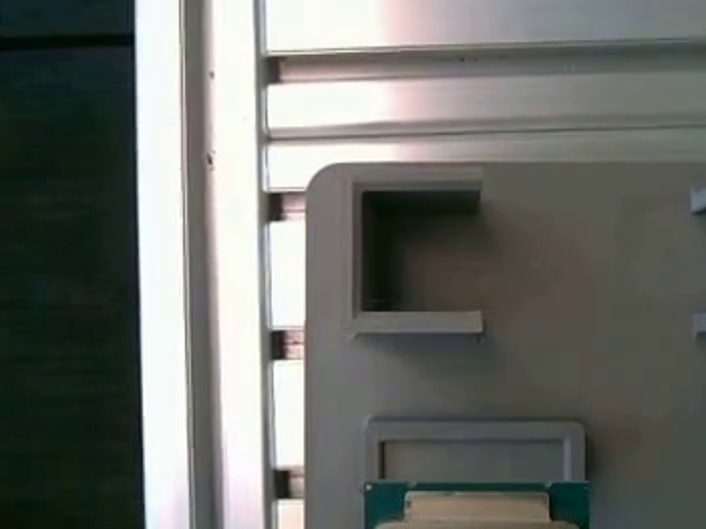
the spot at (435, 397) distance from lens: 22 centimetres.
the spot at (264, 445) distance from the spot at (554, 302): 9 centimetres.
distance between the spot at (435, 397) and the spot at (634, 81): 11 centimetres.
the spot at (686, 417) depth: 21 centimetres.
viewer distance to the spot at (264, 445): 23 centimetres.
measured depth of the spot at (634, 81): 23 centimetres.
depth of the spot at (554, 302): 22 centimetres.
